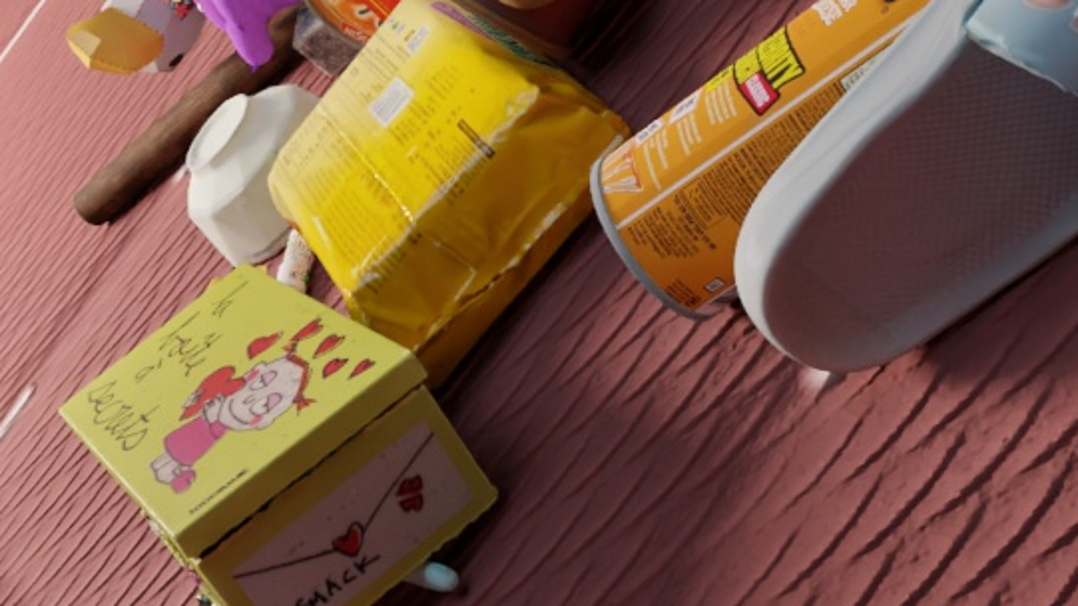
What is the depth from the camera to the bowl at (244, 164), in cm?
109.5
